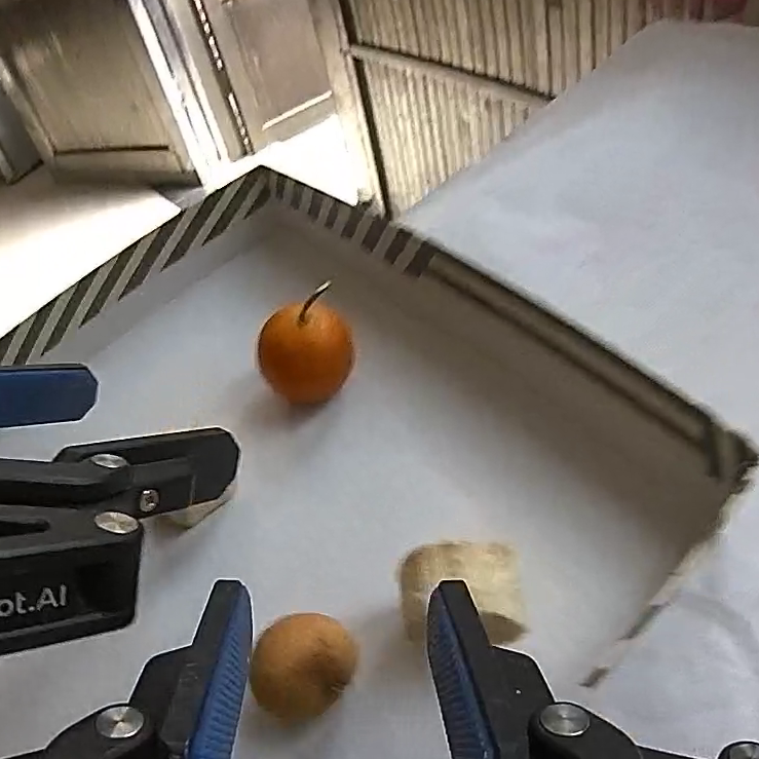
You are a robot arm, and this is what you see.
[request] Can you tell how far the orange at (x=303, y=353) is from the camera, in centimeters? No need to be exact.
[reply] 20 centimeters
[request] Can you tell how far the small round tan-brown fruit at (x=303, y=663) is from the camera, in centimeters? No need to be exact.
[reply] 14 centimeters
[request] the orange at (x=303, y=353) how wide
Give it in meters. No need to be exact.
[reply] 0.03 meters
